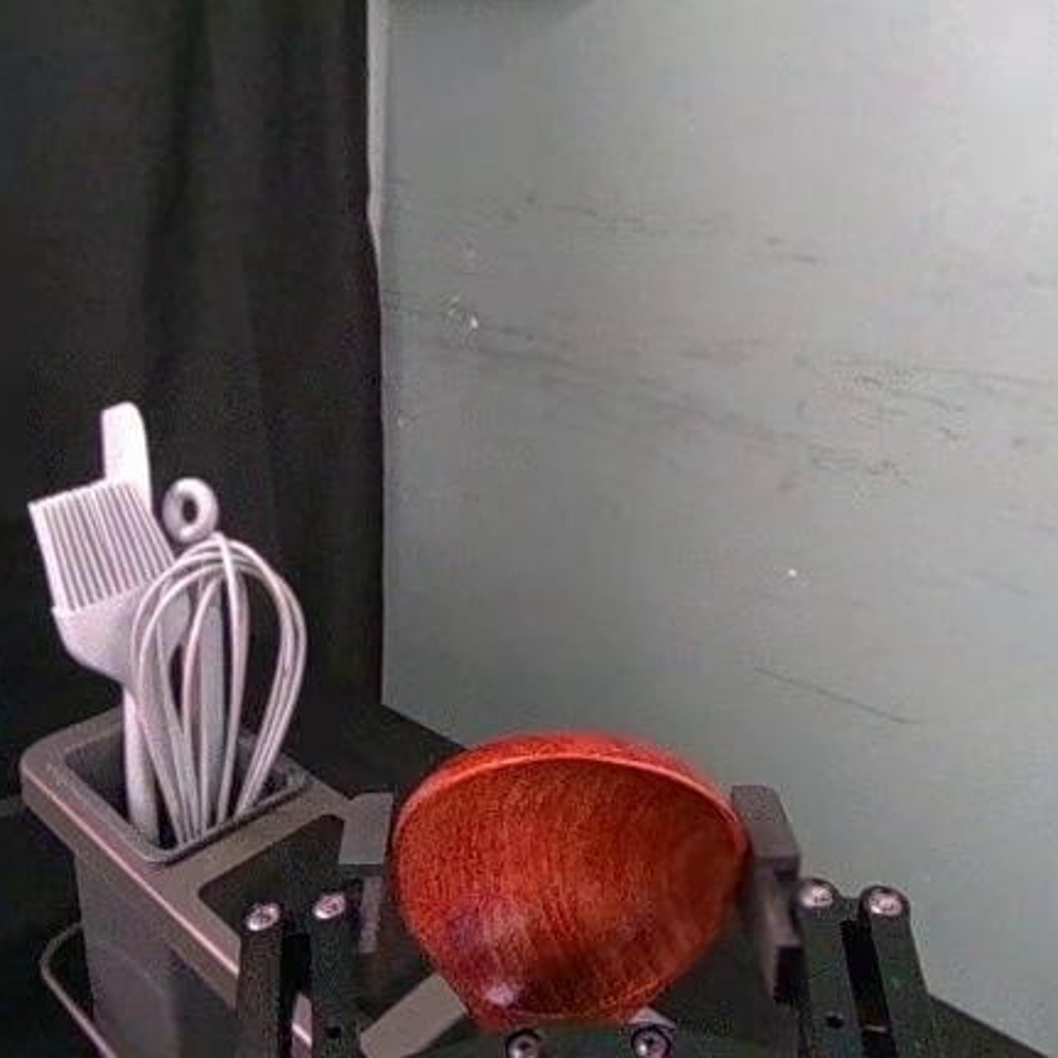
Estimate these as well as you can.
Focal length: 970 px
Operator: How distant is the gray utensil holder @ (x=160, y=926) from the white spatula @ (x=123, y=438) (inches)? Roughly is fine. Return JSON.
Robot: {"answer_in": 5}
